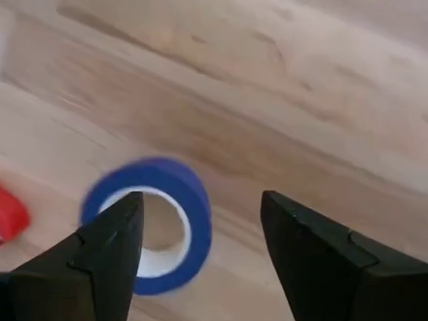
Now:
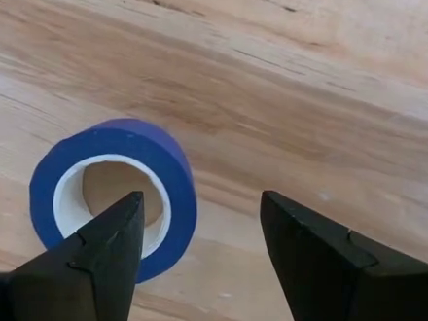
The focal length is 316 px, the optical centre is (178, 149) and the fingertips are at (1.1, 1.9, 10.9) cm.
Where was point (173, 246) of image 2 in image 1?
[188, 267]
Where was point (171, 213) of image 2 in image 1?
[191, 240]
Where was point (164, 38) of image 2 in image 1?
[204, 99]
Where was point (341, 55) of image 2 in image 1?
[347, 127]
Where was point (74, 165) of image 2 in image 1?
[116, 191]
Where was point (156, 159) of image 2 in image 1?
[183, 195]
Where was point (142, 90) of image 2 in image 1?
[180, 137]
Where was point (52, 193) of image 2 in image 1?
[96, 212]
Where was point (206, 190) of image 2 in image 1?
[221, 223]
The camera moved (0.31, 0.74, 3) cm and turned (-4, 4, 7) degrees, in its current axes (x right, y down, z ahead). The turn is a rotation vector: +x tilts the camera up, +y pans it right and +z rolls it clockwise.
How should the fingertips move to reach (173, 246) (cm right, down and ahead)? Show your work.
In image 1: (188, 267)
Lens distortion: small
Corrected for the turn = (188, 267) rotated by (4, -4, -7) degrees = (179, 242)
Parallax in x = 179 - 173 = 6 px, too small to triangulate
Estimated depth ≈ 11.7 cm
Right of the camera = (x - centre x) * depth / focal length = (173 - 178) * 11.7 / 316 = -0.2 cm
Down from the camera = (y - centre y) * depth / focal length = (246 - 149) * 11.7 / 316 = 3.6 cm
From the fingertips = (right, down, depth) - fingertips = (-0.2, 3.6, 11.7) - (1.1, 1.9, 10.9) = (-1.3, 1.7, 0.8) cm
Would closing now pinch that exact spot? no
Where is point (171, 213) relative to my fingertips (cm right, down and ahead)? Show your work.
In image 1: (191, 240)
Lens distortion: small
Corrected for the turn = (191, 240) rotated by (4, -4, -7) degrees = (178, 216)
Parallax in x = 178 - 171 = 7 px, too small to triangulate
Estimated depth ≈ 11.4 cm
Right of the camera = (x - centre x) * depth / focal length = (171 - 178) * 11.4 / 316 = -0.3 cm
Down from the camera = (y - centre y) * depth / focal length = (213 - 149) * 11.4 / 316 = 2.3 cm
From the fingertips = (right, down, depth) - fingertips = (-0.3, 2.3, 11.4) - (1.1, 1.9, 10.9) = (-1.4, 0.4, 0.5) cm
Would closing now pinch that exact spot? yes
